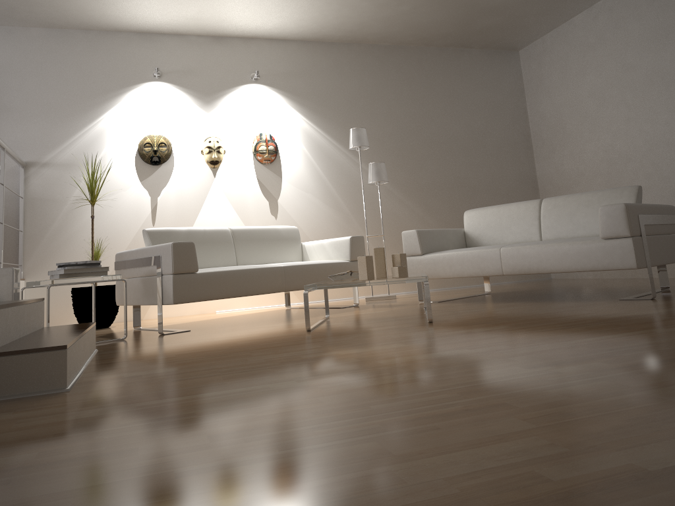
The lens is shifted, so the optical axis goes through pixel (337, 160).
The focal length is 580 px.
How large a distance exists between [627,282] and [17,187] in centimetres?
545

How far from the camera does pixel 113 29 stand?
5.68 metres

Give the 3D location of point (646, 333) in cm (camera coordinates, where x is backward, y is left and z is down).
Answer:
(-218, -117, 65)

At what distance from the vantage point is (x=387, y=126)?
644 cm

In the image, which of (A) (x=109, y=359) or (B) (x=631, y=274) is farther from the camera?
(B) (x=631, y=274)

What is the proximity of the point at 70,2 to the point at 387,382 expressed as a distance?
4674mm

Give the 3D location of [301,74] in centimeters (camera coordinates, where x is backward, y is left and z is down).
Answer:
(-625, 39, -93)

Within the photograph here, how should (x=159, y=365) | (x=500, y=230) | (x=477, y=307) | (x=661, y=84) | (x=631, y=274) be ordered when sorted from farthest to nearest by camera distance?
(x=631, y=274)
(x=661, y=84)
(x=500, y=230)
(x=477, y=307)
(x=159, y=365)

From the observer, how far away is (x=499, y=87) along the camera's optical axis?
7022mm

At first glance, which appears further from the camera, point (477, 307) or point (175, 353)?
point (477, 307)

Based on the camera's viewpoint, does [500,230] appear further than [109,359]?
Yes

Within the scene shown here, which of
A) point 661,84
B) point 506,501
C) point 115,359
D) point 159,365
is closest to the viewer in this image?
point 506,501

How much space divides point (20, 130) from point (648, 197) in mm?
5845

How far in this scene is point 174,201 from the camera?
5577mm

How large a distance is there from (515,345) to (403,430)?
43.4 inches

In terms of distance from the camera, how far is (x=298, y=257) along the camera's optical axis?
16.8 feet

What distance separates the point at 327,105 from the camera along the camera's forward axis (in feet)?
20.6

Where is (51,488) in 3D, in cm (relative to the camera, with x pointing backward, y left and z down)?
(-101, 50, 57)

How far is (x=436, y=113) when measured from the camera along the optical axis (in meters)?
6.68

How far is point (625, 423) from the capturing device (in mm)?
1114

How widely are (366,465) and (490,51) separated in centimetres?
662

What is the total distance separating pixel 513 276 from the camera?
6.57m

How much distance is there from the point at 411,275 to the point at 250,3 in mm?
3123
